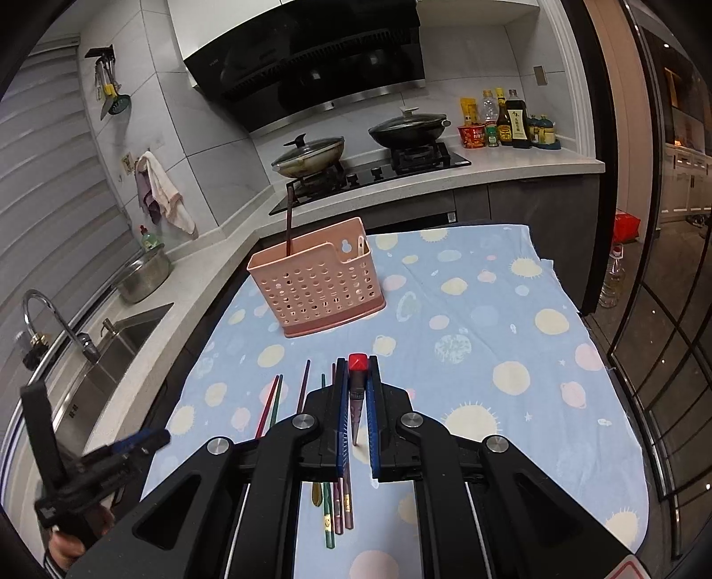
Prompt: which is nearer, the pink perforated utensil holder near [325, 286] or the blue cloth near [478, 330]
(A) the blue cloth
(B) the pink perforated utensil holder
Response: A

